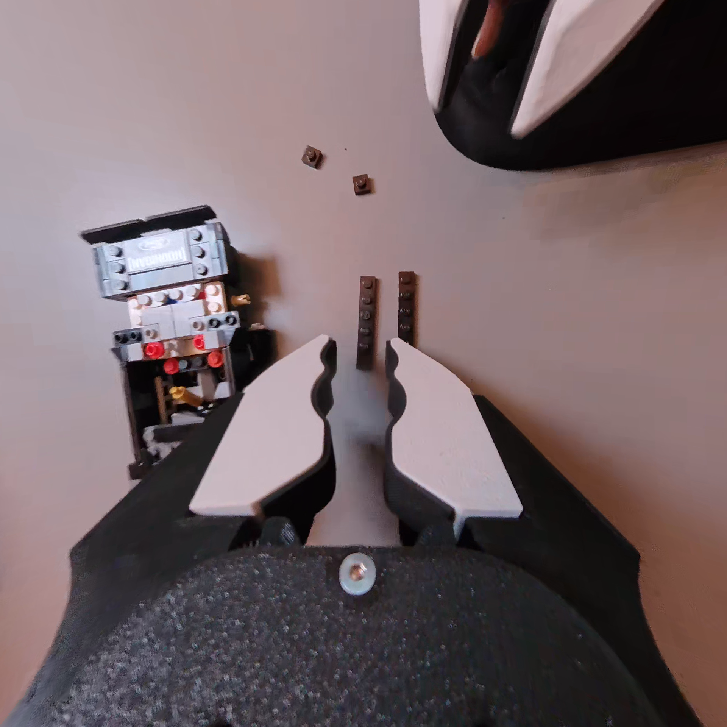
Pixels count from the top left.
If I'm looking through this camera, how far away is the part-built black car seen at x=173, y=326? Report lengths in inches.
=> About 5.7 in from the camera.
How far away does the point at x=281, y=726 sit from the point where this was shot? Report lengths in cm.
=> It's about 3.6 cm away.
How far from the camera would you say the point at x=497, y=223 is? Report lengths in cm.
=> 15.2 cm or so.
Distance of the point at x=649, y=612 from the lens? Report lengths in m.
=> It's about 0.149 m away.
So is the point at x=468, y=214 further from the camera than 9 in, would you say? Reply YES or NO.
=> NO.
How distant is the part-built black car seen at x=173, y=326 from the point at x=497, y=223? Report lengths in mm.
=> About 166 mm apart.
